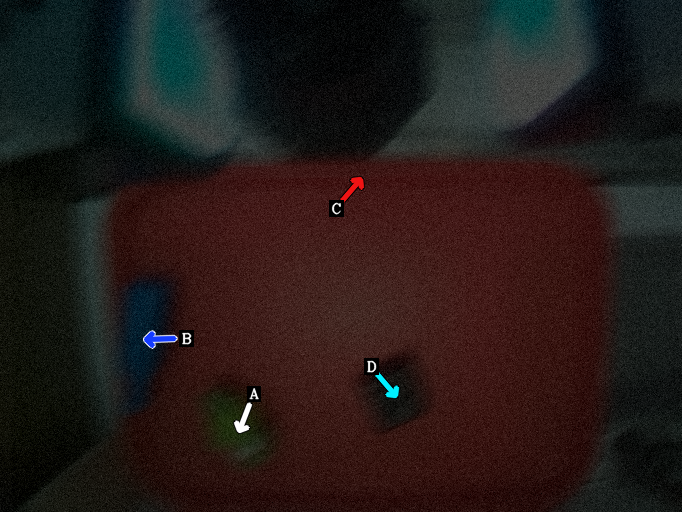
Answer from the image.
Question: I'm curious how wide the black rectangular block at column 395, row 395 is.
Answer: About 4.5 cm.

